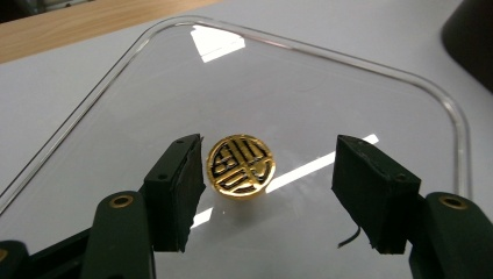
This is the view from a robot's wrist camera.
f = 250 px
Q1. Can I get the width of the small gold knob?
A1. About 0.033 m, judging by the image.

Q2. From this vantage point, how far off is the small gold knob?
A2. Depth: 0.124 m.

